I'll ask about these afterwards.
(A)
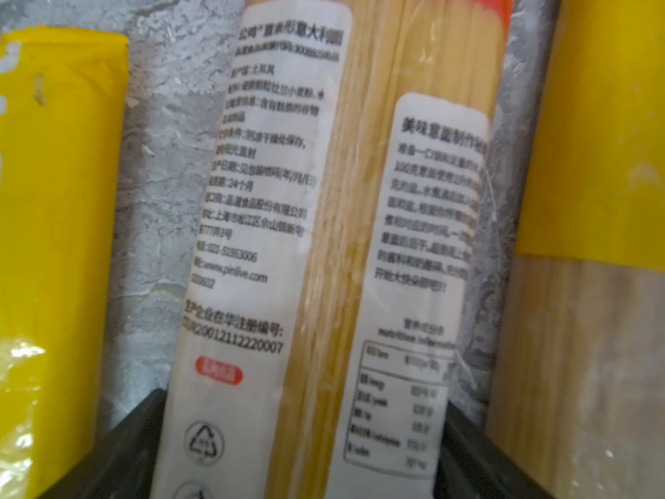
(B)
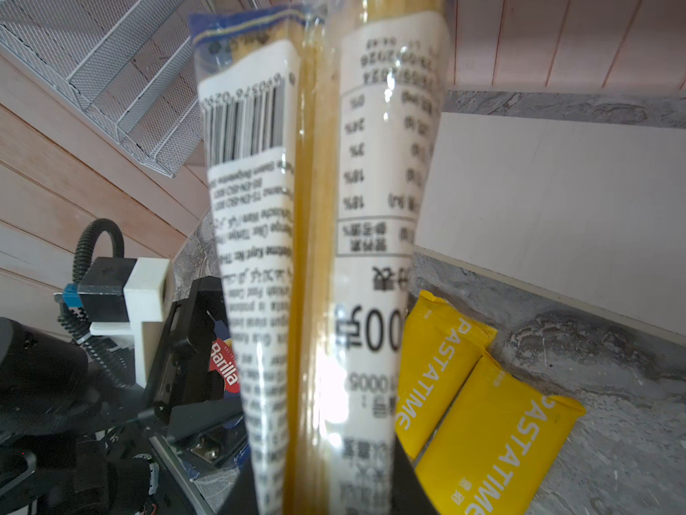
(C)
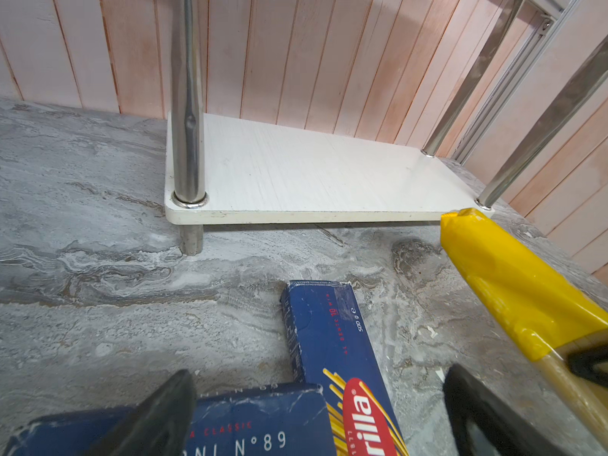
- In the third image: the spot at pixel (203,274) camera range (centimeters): 26.7
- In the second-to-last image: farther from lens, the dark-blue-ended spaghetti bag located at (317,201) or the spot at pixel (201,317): spot at pixel (201,317)
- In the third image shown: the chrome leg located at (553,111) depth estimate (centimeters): 33.3
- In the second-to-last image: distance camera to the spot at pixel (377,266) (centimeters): 5.8
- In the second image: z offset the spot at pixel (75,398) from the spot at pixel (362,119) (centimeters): 13.3
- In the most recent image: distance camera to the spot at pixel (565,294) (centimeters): 20.5
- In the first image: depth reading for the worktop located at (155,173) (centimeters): 9.0
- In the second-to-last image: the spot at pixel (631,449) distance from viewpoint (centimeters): 27.7
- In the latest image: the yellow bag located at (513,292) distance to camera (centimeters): 22.5
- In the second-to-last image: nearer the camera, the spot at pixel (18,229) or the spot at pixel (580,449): spot at pixel (580,449)
